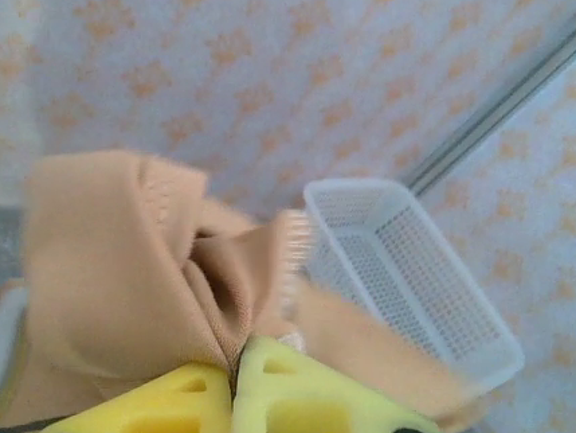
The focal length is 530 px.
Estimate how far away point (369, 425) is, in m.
0.065
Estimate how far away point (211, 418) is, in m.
0.069
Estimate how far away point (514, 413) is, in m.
0.789
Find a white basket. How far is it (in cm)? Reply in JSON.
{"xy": [381, 253], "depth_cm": 93.1}
